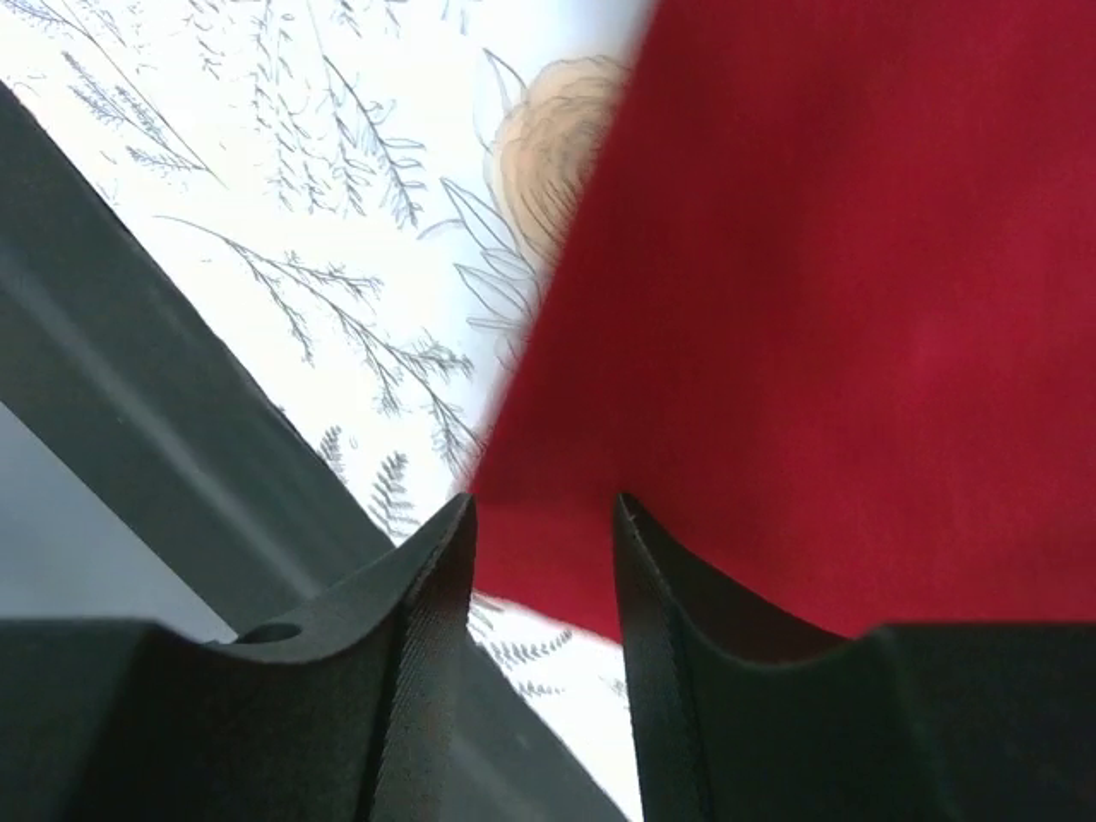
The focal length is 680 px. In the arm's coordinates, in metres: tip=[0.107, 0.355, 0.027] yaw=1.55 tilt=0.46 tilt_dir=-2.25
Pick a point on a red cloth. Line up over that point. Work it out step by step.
Red cloth: pixel (816, 329)
Where the gripper would land: (551, 490)
Gap right in the picture: about 0.047 m
Gap up in the picture: about 0.046 m
Picture right, in the arm's axes = (cos(yaw), sin(yaw)) = (cos(1.55), sin(1.55)) = (0.021, 1.000)
Picture up, in the arm's axes = (-sin(yaw), cos(yaw)) = (-1.000, 0.021)
Move = gap right * picture right + gap up * picture up = 0.047 * (0.021, 1.000) + 0.046 * (-1.000, 0.021) = (-0.045, 0.048) m
New position = tip + move = (0.107, 0.355) + (-0.045, 0.048) = (0.062, 0.403) m
Length of the move = sqrt((-0.045)^2 + 0.048^2) = 0.066 m
Already lined up (within 0.02 m)? 0.066 >= 0.02, so no
